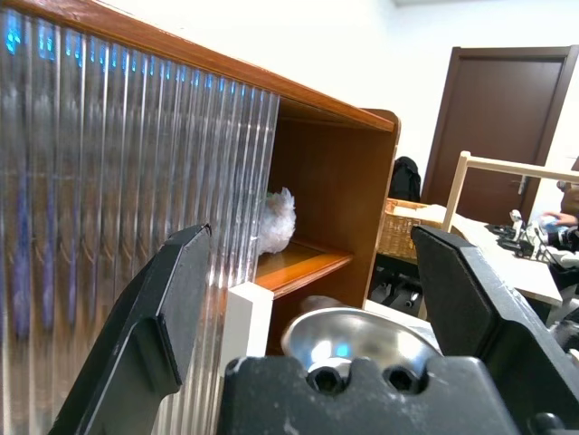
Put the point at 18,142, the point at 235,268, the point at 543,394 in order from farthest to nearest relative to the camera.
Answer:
the point at 235,268, the point at 18,142, the point at 543,394

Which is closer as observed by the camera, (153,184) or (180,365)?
(180,365)

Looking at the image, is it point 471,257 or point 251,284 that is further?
point 251,284

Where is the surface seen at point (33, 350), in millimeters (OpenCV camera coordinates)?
(-113, 59, 157)

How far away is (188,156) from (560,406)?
0.619ft

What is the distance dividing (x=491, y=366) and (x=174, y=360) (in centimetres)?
6.7

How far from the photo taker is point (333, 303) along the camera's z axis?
0.407 m

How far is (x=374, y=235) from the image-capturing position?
1.360 feet

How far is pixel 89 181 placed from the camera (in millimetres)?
161

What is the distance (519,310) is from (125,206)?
6.63 inches

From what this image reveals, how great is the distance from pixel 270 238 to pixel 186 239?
0.270 m

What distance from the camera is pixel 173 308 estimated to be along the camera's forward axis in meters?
0.077

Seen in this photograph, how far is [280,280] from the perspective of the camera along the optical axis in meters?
0.310

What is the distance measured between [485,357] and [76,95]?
0.560 ft

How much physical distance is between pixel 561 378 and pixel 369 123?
342 millimetres

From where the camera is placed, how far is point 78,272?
165 millimetres

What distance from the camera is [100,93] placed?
15.7 centimetres

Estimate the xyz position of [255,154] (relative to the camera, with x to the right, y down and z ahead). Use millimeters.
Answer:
(-23, -44, 251)

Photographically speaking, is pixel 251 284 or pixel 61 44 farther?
pixel 251 284

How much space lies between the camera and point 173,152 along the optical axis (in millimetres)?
195

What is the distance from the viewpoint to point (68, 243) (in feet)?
0.524

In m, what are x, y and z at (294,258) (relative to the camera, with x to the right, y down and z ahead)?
(0.006, 0.044, 0.379)

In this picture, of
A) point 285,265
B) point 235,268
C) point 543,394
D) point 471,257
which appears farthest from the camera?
point 285,265
